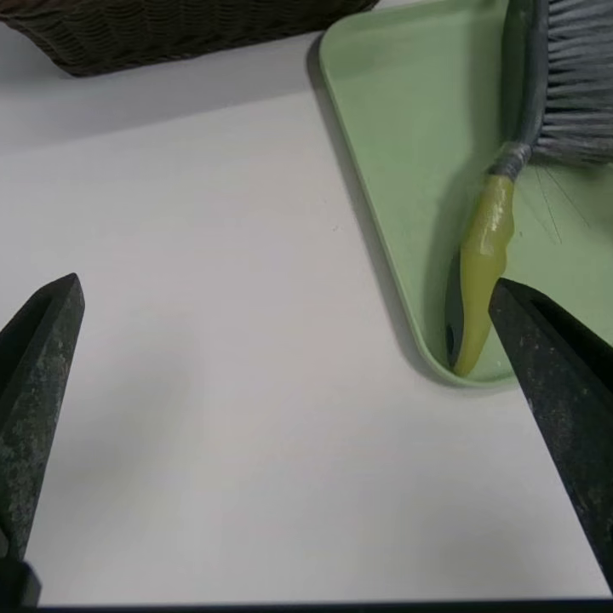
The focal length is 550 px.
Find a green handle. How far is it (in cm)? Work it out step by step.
Pixel: (481, 256)
Edges: (454, 370), (501, 176)
Apparent span = √((501 − 454)² + (370 − 176)²) = 200 px
True span ≈ 11.6 cm
Depth = focal length × true span / apparent span = 550 × 11.6 / 200 = 31.9 cm
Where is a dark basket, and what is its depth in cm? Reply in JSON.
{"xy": [99, 37], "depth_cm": 33.6}
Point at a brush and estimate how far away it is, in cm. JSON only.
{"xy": [575, 52], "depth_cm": 32.5}
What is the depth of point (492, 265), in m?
0.302
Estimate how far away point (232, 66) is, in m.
0.386
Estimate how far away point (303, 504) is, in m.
0.291
